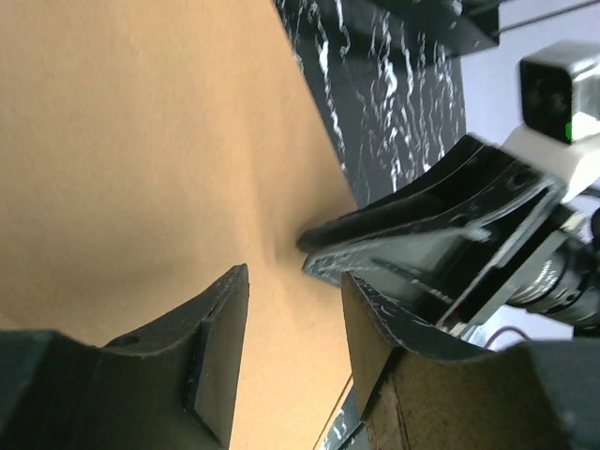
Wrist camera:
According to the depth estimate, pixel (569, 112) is 17.6cm from the camera.
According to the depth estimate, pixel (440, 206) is 21.0cm from the camera.
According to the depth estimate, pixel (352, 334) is 12.0cm from the camera.
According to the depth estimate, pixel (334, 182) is 23.9cm from the camera.
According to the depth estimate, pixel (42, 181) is 11.3cm from the camera.
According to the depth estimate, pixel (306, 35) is 30.8cm from the camera.
